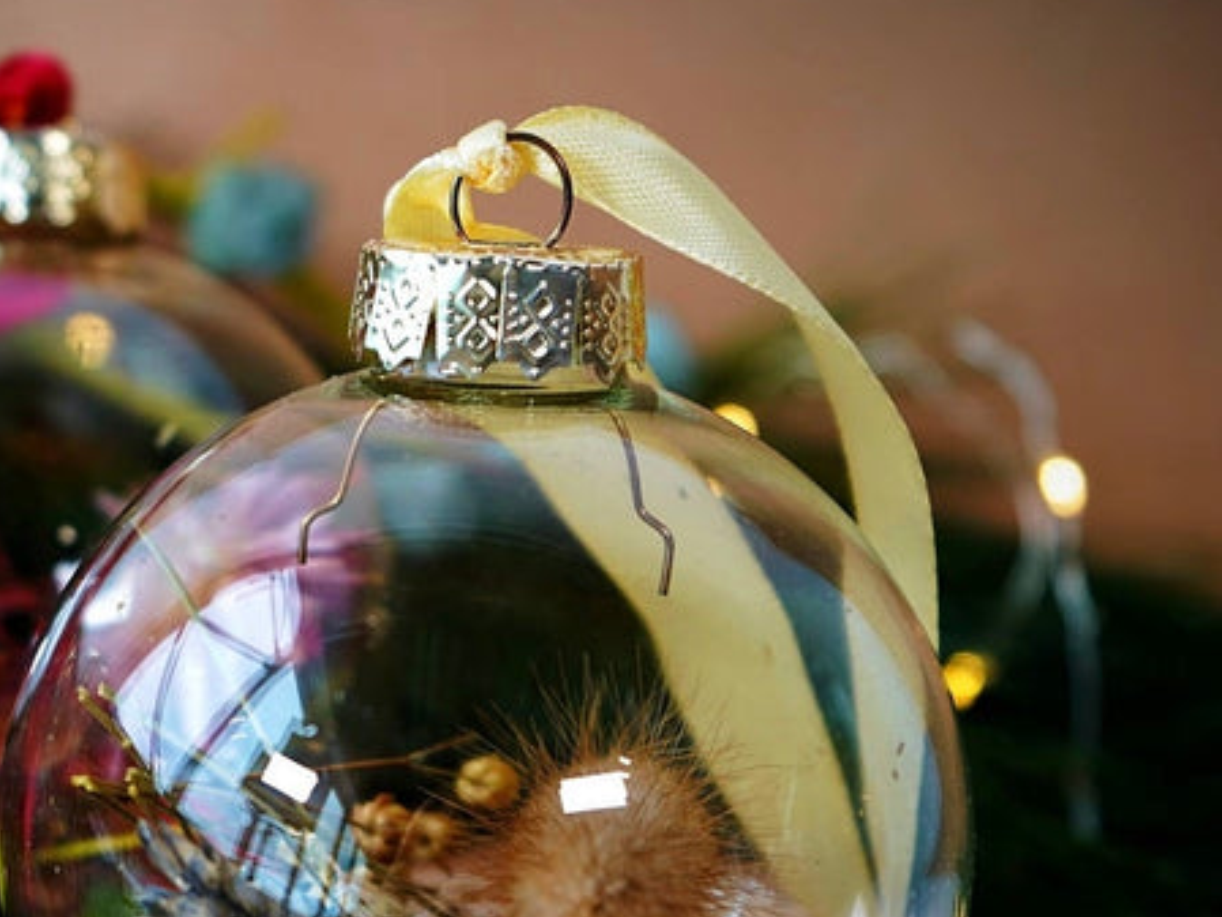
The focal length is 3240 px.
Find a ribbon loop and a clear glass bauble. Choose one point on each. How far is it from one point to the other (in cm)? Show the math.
Ribbon loop: at (733, 254), depth ≈ 27.9 cm
Clear glass bauble: at (483, 839), depth ≈ 25.6 cm
Gap across the image ≈ 5.4 cm
Depth gap = 27.9 - 25.6 = 2.3 cm
Total distance = √(gap across the image² + depth gap²) = √(5.4² + 2.3²) = 5.9 cm
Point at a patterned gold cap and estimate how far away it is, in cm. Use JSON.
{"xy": [499, 314], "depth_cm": 26.5}
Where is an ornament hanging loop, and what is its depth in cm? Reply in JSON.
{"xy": [562, 189], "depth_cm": 27.5}
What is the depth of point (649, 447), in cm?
26.9
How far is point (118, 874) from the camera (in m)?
0.270
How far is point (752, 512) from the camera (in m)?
0.270
